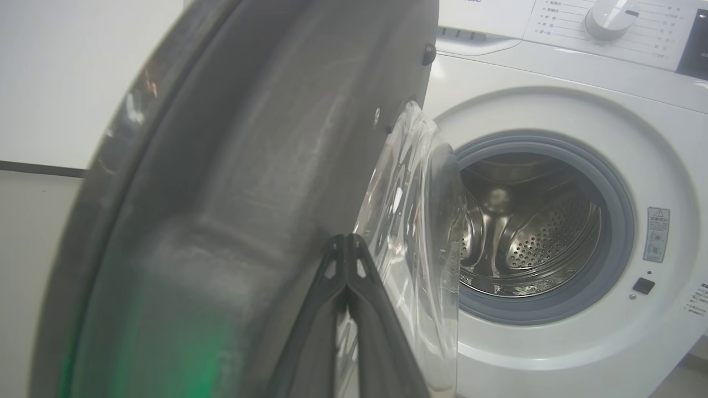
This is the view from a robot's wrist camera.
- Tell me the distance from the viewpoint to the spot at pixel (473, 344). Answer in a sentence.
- The range from the camera to the spot at pixel (473, 344) is 52.1 cm.
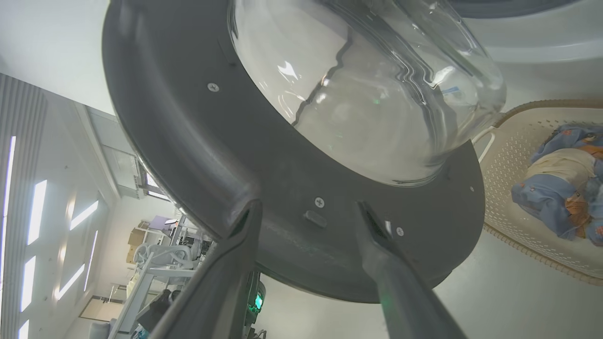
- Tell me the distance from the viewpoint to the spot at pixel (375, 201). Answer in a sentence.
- The range from the camera to the spot at pixel (375, 201) is 18.2 cm.
